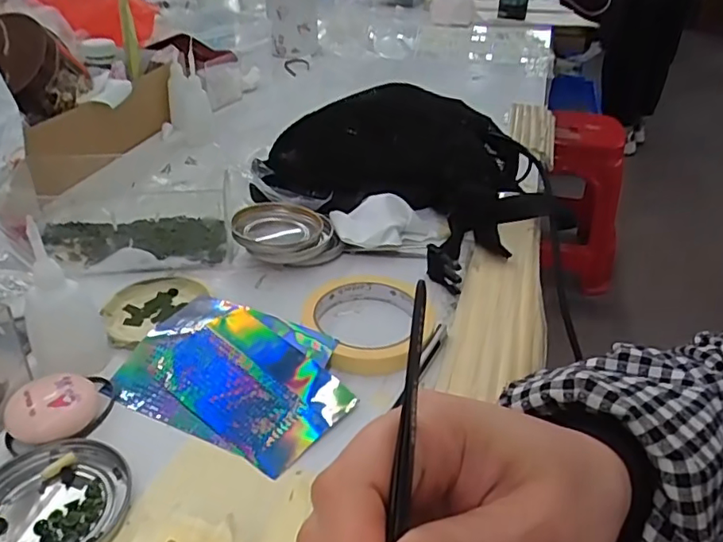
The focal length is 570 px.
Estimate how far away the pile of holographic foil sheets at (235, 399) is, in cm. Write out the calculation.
Opposite edges: (149, 332), (337, 423)
True size ~ 13.9 cm
Size in the image = sqrt((337 - 149)**2 + (423 - 332)**2) = 209 px
Distance = focal length * true size / size in the image = 570 * 13.9 / 209 = 37.9 cm
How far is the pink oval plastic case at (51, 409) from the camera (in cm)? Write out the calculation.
Opposite edges: (3, 419), (98, 397)
True size ~ 5.8 cm
Size in the image = sqrt((98 - 3)**2 + (419 - 397)**2) = 98 px
Distance = focal length * true size / size in the image = 570 * 5.8 / 98 = 33.7 cm
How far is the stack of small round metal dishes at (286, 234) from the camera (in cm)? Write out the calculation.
Opposite edges: (231, 233), (341, 242)
True size ~ 9.9 cm
Size in the image = sqrt((341 - 231)**2 + (242 - 233)**2) = 110 px
Distance = focal length * true size / size in the image = 570 * 9.9 / 110 = 51.3 cm
